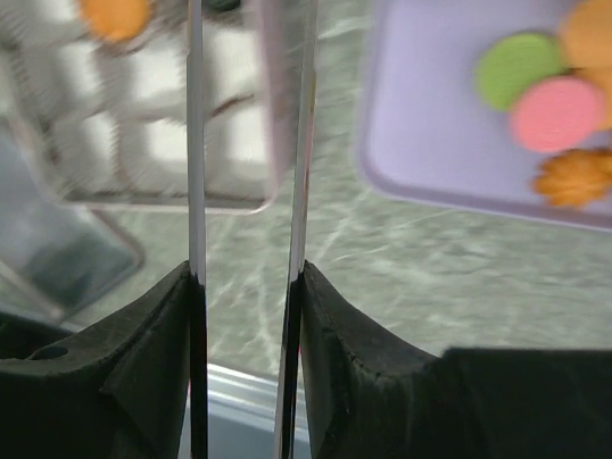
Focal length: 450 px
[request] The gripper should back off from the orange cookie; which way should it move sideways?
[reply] right
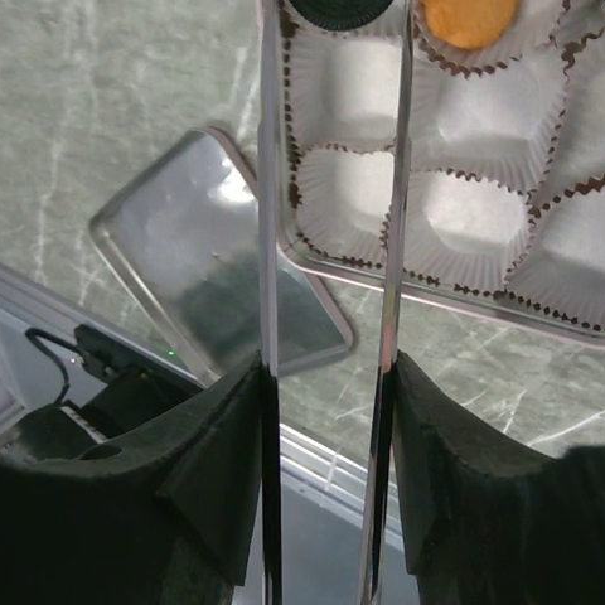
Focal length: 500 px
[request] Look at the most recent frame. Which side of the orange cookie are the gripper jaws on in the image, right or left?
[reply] left
